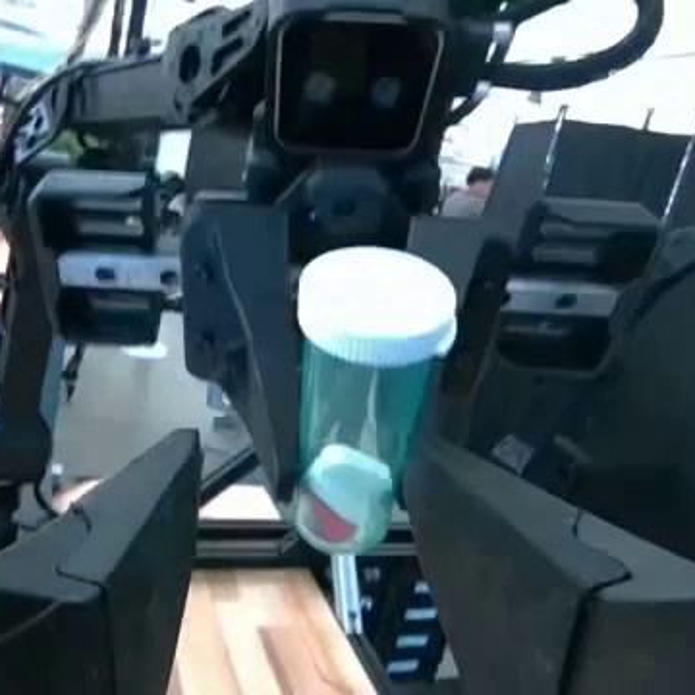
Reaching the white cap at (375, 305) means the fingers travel 0 in right, 1 in up and 0 in forward.
